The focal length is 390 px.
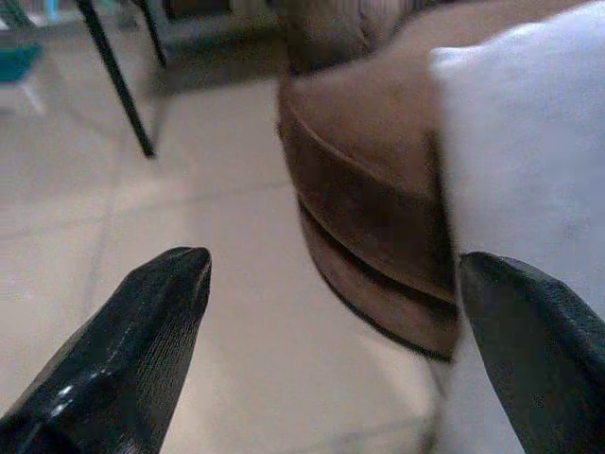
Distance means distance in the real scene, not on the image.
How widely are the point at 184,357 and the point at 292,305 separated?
1.932ft

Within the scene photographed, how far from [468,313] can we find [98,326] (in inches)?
3.41

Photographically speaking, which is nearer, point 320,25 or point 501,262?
point 501,262

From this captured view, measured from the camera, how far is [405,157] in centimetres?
35.1

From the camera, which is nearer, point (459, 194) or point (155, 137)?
point (459, 194)

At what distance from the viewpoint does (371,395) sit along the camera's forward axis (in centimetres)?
55.5

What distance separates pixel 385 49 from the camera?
0.473 meters

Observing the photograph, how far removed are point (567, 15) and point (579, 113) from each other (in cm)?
5.6

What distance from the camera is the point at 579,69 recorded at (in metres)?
0.205

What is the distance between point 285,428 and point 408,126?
0.431 m

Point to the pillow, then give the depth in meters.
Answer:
[529,160], 0.220 meters

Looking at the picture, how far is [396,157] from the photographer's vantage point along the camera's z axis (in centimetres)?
35.6

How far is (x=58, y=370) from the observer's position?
0.185ft

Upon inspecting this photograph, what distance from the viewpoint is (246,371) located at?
23.31 inches

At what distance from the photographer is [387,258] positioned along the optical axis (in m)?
0.432

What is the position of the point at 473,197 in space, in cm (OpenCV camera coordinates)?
(10.8, -2.1, 24.9)

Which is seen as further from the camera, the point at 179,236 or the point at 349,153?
the point at 179,236

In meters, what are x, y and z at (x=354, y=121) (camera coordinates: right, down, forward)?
(0.049, -0.110, 0.394)
